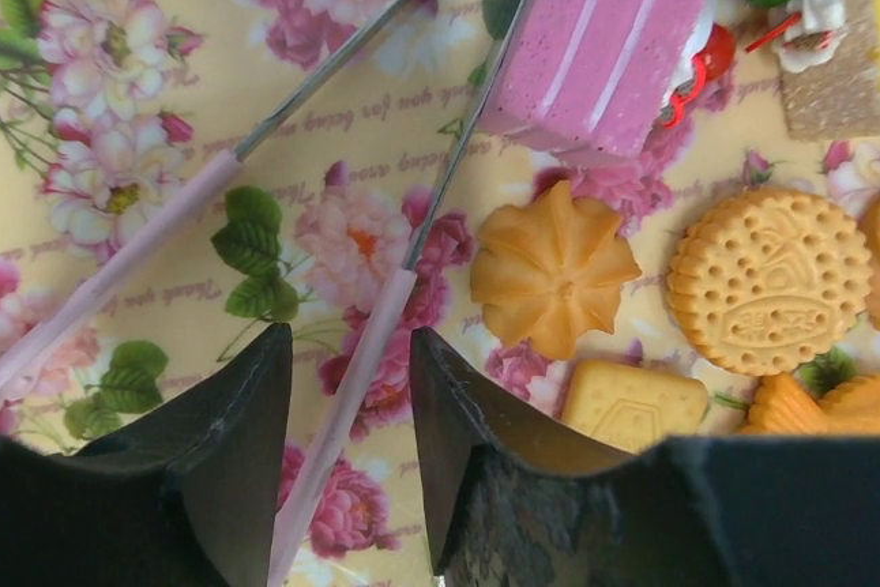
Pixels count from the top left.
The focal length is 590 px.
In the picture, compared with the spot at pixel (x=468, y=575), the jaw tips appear higher.
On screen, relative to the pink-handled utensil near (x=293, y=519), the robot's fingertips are higher.
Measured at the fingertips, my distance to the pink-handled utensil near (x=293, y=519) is 57 millimeters.
